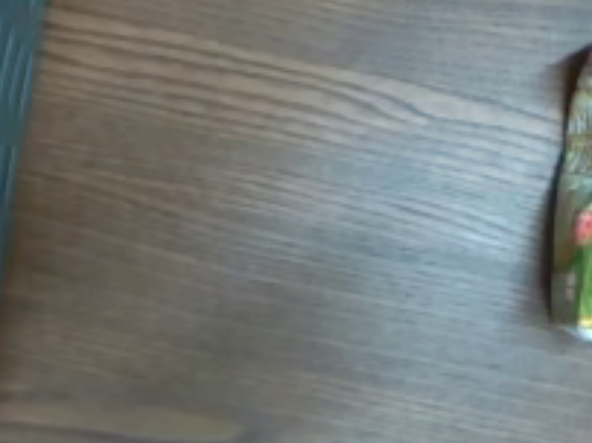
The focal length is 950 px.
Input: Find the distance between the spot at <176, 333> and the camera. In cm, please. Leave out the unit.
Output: 43.0
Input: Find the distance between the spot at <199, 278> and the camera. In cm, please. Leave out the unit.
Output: 43.0
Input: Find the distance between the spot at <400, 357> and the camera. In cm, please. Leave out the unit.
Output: 42.7
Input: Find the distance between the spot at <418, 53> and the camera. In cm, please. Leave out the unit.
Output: 42.8
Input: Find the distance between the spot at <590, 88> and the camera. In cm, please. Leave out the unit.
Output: 38.7
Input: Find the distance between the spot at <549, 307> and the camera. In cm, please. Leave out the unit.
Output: 42.6
